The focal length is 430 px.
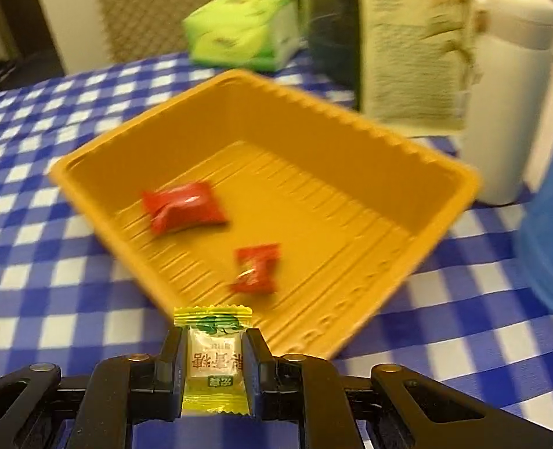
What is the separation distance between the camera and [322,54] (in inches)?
19.30

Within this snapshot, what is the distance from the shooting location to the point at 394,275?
0.760 ft

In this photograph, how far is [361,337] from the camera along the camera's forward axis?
0.917ft

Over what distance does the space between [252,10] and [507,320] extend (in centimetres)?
45.8

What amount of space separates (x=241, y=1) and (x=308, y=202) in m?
0.33

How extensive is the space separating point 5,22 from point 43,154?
3.07 meters

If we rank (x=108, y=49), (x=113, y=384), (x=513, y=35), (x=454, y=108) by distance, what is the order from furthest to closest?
(x=108, y=49) > (x=454, y=108) > (x=513, y=35) > (x=113, y=384)

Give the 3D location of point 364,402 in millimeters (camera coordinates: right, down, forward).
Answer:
(20, 38, 88)

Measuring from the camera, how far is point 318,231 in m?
0.34

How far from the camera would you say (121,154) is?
1.188 feet

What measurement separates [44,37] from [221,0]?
2940 mm

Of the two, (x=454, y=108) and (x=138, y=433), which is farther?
(x=454, y=108)

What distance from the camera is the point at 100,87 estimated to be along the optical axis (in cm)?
57.2

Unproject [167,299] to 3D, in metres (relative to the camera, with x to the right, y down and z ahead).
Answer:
(-0.059, 0.041, 0.230)

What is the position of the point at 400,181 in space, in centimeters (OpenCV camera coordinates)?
(9.6, -3.3, 32.6)

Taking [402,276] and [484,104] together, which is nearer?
[402,276]

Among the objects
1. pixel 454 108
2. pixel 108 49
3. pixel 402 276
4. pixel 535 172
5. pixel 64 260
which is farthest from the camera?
pixel 108 49

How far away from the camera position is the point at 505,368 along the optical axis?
25.3cm

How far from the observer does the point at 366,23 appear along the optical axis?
1.255 feet

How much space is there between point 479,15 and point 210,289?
286 millimetres

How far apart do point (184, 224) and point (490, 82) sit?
267 millimetres

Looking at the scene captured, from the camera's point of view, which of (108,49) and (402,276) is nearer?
(402,276)

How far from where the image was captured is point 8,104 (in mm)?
581
